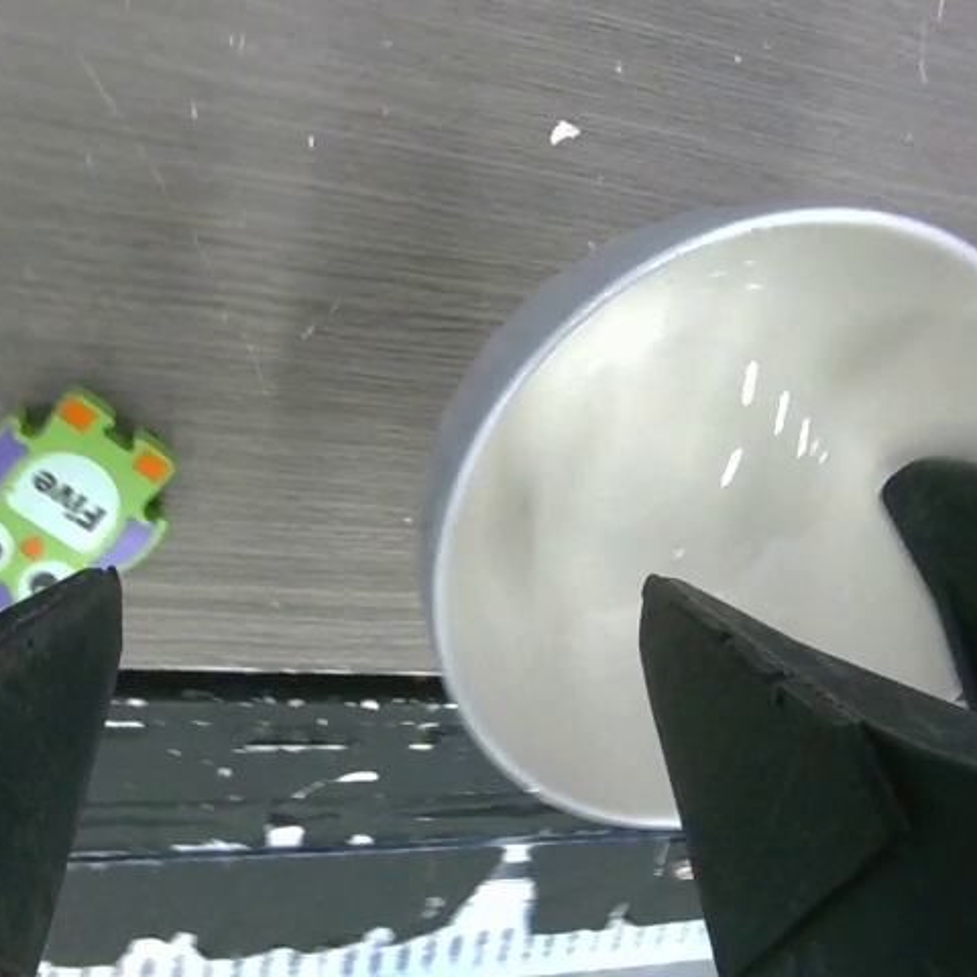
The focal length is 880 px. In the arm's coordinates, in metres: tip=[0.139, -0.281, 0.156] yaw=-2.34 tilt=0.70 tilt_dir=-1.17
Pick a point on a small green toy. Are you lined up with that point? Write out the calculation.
Small green toy: at (60, 518)
Where the gripper would land if it went straight down: (243, 451)
Offset right in the image ≈ -0.056 m
Offset up in the image ≈ -0.013 m
Image right, in the arm's axes = (cos(yaw), sin(yaw)) = (cos(-2.34), sin(-2.34)) = (-0.696, -0.718)
Image up, in the arm's axes = (-sin(yaw), cos(yaw)) = (0.718, -0.696)
Move = offset right × image right + offset up × image up = -0.056 × (-0.696, -0.718) + (-0.013) × (0.718, -0.696) = (0.030, 0.049) m
New position = tip + move = (0.139, -0.281) + (0.030, 0.049) = (0.169, -0.232) m
Length of the move = √(0.030² + 0.049²) = 0.057 m
Lined up (within 0.02 m)? 0.057 ≥ 0.02, so no
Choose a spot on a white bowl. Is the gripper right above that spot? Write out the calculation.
White bowl: at (768, 351)
Where the gripper would land if it went straight down: (243, 451)
Offset right in the image ≈ 0.083 m
Offset up in the image ≈ 0.040 m
Image right, in the arm's axes = (cos(yaw), sin(yaw)) = (cos(-2.34), sin(-2.34)) = (-0.696, -0.718)
Image up, in the arm's axes = (-sin(yaw), cos(yaw)) = (0.718, -0.696)
Move = offset right × image right + offset up × image up = 0.083 × (-0.696, -0.718) + 0.040 × (0.718, -0.696) = (-0.029, -0.087) m
New position = tip + move = (0.139, -0.281) + (-0.029, -0.087) = (0.110, -0.368) m
Length of the move = √((-0.029)² + (-0.087)²) = 0.092 m
Lined up (within 0.02 m)? 0.092 ≥ 0.02, so no
